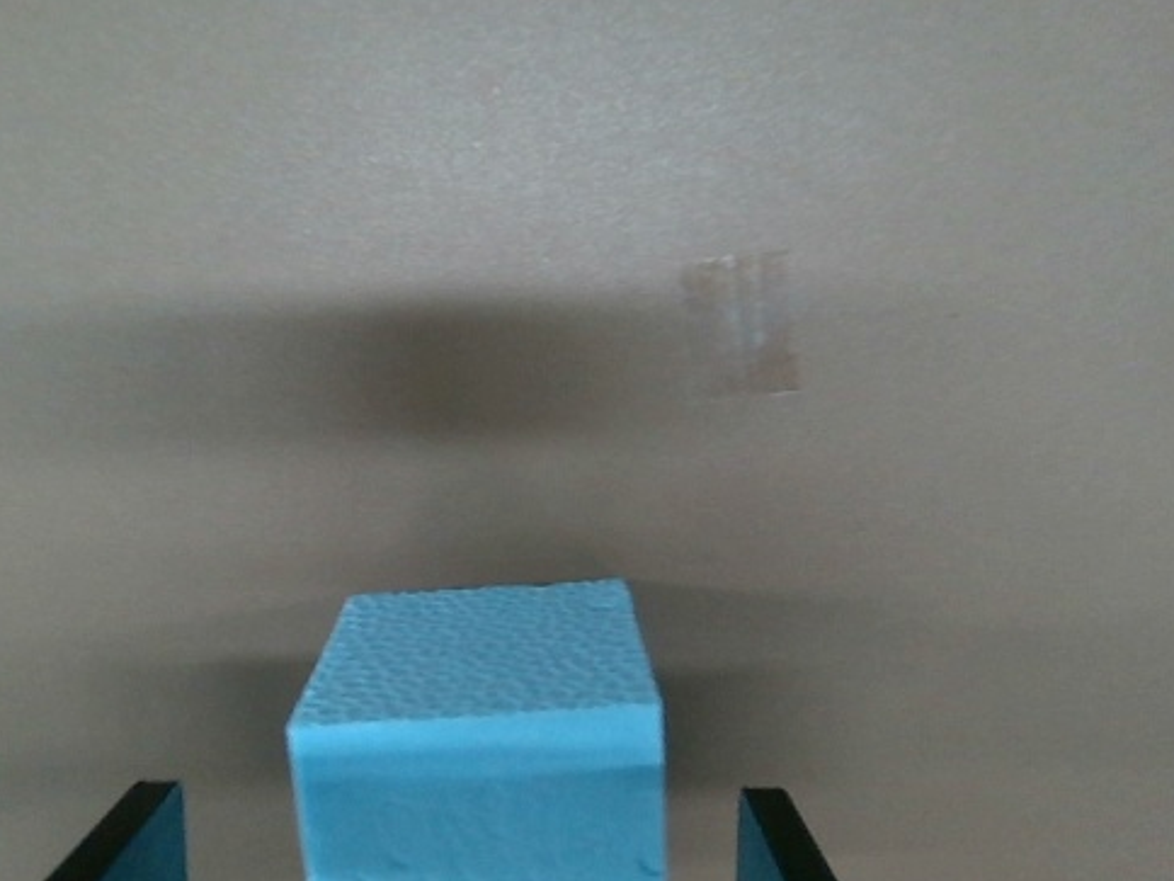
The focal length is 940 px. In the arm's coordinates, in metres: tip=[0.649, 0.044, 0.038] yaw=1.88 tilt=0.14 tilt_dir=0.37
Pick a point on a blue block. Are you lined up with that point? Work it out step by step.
Blue block: pixel (481, 816)
Spot straight below the gripper: (465, 805)
Gap right in the picture ≈ 0.003 m
Gap up in the picture ≈ 0.010 m
Picture right, in the arm's axes = (cos(yaw), sin(yaw)) = (cos(1.88), sin(1.88)) = (-0.304, 0.953)
Picture up, in the arm's axes = (-sin(yaw), cos(yaw)) = (-0.953, -0.304)
Move = gap right × picture right + gap up × picture up = 0.003 × (-0.304, 0.953) + 0.010 × (-0.953, -0.304) = (-0.010, 0.000) m
Goal = tip + move = (0.649, 0.044) + (-0.010, 0.000) = (0.639, 0.044) m
Length of the move = √((-0.010)² + 0.000²) = 0.010 m
Lined up (within 0.02 m)? 0.010 < 0.02, so yes
